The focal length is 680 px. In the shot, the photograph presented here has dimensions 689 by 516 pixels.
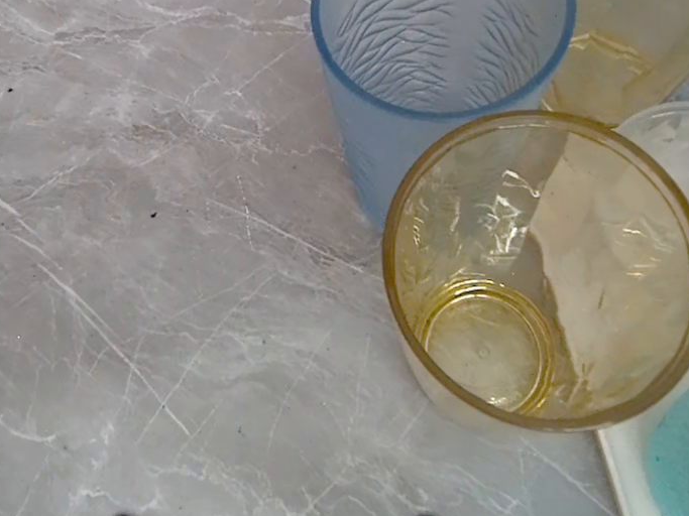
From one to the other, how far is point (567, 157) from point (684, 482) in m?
0.11

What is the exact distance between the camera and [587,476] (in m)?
0.31

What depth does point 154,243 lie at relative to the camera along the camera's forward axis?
348mm

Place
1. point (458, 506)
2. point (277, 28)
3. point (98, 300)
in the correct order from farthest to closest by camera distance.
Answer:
point (277, 28) > point (98, 300) > point (458, 506)

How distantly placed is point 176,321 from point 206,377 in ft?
0.10

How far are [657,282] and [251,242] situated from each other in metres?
0.20

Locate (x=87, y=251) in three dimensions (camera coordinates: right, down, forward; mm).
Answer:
(-138, -4, 349)

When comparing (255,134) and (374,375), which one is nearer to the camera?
(374,375)

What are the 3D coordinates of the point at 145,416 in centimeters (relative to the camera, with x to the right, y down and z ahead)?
(-9.6, 6.9, 32.4)

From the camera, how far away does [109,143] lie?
36.7cm

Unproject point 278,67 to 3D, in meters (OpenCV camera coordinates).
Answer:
(-0.039, -0.102, 0.374)

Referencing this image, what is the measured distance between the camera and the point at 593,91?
30.4 centimetres

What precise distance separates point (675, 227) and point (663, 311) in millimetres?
23

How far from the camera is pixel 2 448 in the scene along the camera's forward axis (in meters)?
0.32

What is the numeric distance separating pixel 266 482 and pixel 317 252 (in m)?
0.10

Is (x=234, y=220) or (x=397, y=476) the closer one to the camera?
(x=397, y=476)

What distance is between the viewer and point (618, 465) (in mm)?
305

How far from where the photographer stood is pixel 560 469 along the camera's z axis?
308 mm

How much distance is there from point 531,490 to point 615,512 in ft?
0.11

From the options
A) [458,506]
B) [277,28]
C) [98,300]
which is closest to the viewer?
[458,506]

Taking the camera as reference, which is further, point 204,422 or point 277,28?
point 277,28

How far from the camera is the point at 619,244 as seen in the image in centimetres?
22.3

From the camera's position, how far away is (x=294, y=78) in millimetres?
371
